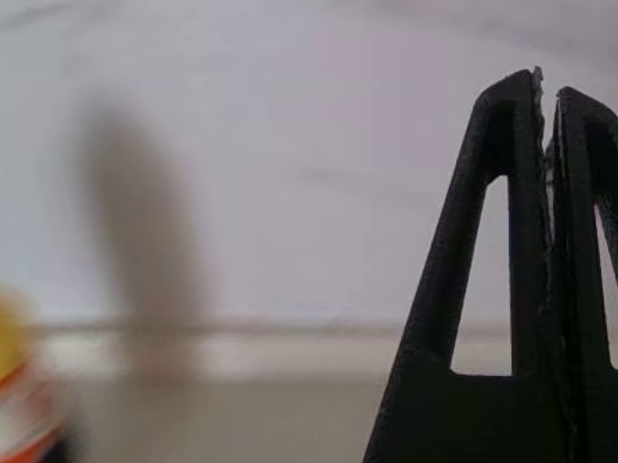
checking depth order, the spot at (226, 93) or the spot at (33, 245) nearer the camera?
the spot at (226, 93)
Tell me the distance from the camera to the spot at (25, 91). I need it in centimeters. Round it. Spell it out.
fifty centimetres
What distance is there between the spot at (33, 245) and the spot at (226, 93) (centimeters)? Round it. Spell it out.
eighteen centimetres
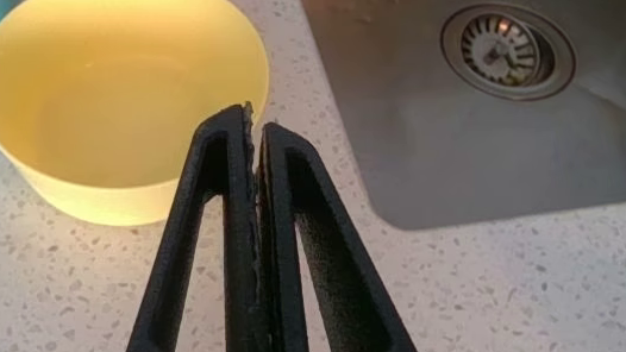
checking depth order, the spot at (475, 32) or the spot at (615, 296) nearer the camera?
the spot at (615, 296)
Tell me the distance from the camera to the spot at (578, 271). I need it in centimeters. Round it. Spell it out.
thirty-five centimetres
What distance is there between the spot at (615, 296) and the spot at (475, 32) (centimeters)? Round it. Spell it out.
forty-one centimetres
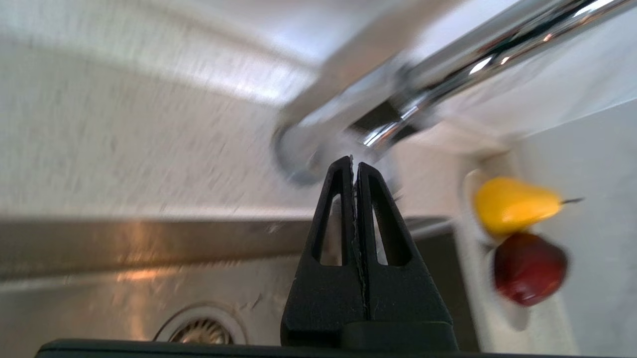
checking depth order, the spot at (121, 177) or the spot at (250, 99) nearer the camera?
the spot at (121, 177)
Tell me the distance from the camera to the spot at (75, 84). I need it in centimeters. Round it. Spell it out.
seventeen centimetres
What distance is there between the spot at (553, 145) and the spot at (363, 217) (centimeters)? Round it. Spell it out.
forty-eight centimetres
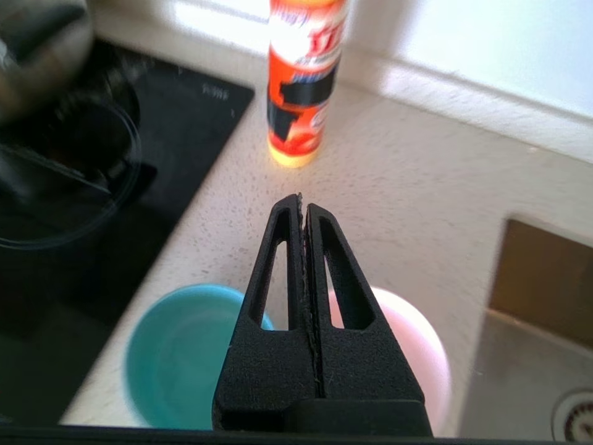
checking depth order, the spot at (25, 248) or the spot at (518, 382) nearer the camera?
the spot at (25, 248)
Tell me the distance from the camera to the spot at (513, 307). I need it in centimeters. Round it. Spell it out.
fifty-four centimetres
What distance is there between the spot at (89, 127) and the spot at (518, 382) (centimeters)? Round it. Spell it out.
fifty-nine centimetres
